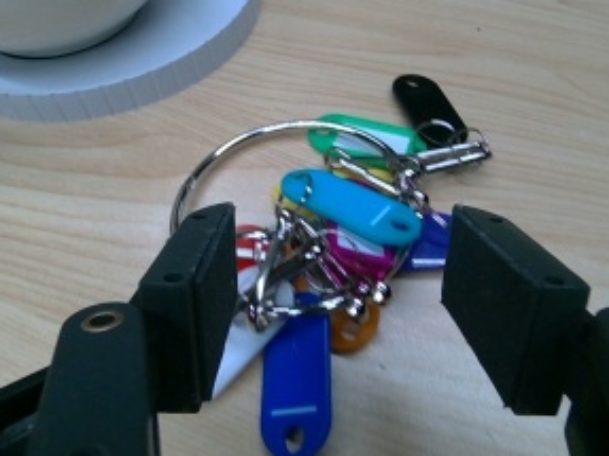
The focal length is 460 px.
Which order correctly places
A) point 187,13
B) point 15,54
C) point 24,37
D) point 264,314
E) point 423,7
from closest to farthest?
point 264,314 → point 24,37 → point 15,54 → point 187,13 → point 423,7

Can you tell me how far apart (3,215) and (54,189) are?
0.020m

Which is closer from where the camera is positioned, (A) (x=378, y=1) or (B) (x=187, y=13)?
(B) (x=187, y=13)

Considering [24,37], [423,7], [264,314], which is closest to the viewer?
[264,314]

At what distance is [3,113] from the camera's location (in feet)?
0.651

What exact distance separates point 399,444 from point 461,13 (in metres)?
0.211

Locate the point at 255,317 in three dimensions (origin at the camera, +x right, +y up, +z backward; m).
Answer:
(-0.013, -0.024, -0.126)

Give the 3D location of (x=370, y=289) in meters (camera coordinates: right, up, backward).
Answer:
(0.019, -0.018, -0.133)

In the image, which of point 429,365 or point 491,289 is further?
point 429,365

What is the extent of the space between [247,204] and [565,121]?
13.8cm

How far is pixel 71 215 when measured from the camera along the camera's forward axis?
171 mm

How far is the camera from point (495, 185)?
175 millimetres

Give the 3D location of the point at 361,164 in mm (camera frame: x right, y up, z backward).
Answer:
(22, 24, -173)

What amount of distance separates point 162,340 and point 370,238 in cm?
7.8

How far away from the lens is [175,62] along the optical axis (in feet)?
0.651

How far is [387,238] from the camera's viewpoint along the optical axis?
13.6 centimetres

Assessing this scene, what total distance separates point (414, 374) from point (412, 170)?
0.226ft

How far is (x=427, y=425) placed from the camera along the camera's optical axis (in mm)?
129

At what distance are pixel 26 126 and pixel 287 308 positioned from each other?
0.149 metres

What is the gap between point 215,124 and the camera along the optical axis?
196 millimetres

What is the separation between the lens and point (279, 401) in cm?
12.6

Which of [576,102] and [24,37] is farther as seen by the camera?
[576,102]

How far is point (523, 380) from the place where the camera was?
76 millimetres
